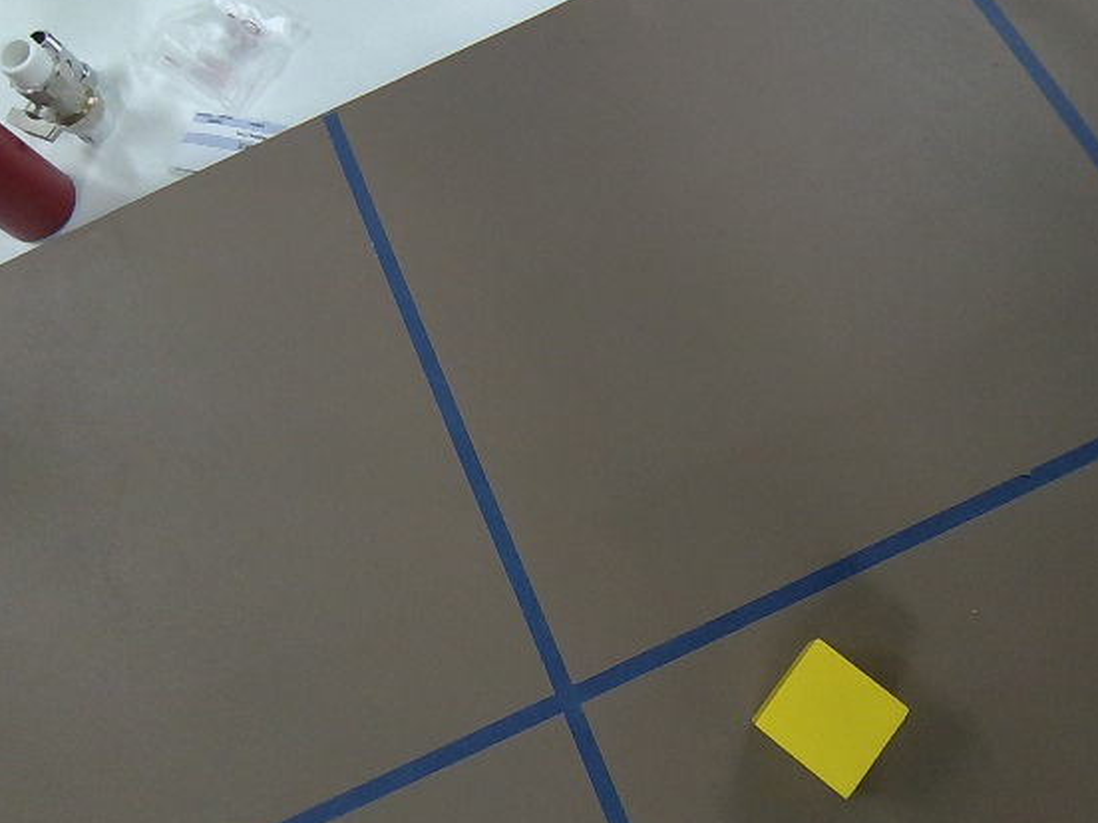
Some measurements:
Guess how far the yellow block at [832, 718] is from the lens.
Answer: Close to 42.2 cm.
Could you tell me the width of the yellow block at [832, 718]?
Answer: About 5.2 cm across.
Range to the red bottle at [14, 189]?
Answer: About 69.0 cm.
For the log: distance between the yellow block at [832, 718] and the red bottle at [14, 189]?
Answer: Best guess: 67.9 cm.
